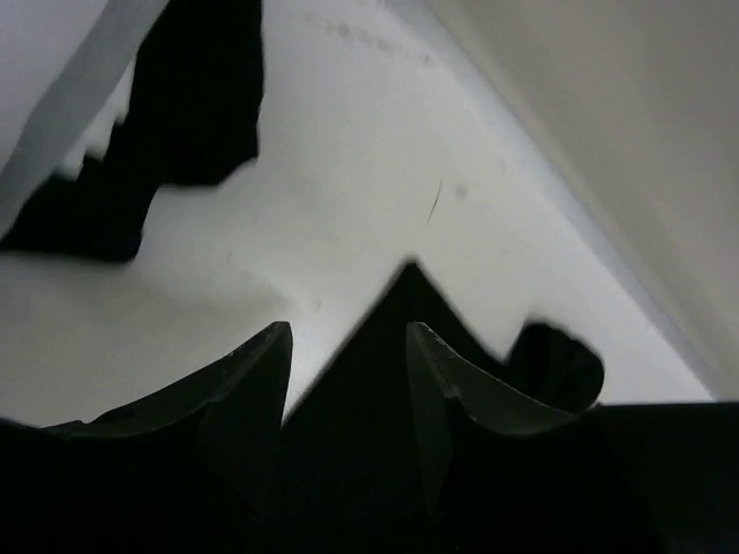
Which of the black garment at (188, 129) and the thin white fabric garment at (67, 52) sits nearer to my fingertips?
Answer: the black garment
